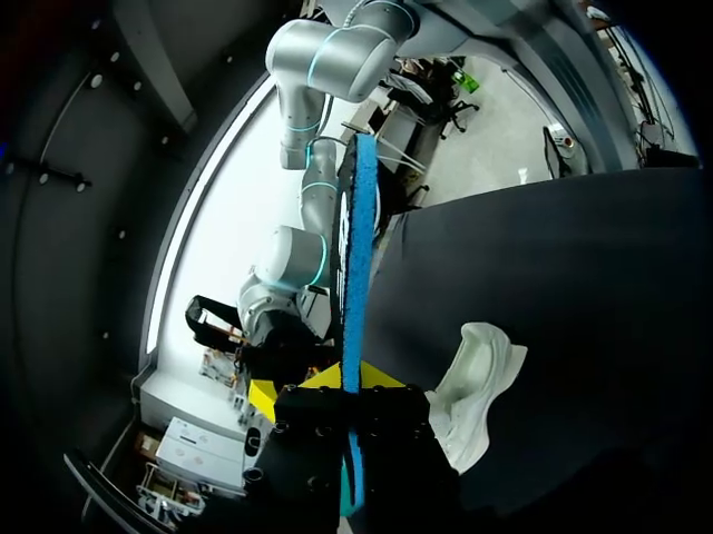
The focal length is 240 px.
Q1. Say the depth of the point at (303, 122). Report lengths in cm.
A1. 42.1

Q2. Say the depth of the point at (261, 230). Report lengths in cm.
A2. 289.8

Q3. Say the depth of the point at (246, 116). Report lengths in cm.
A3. 237.0

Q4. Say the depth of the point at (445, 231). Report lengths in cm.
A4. 63.6

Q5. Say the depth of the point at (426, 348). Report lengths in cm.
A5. 51.8

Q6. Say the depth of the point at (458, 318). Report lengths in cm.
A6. 46.7

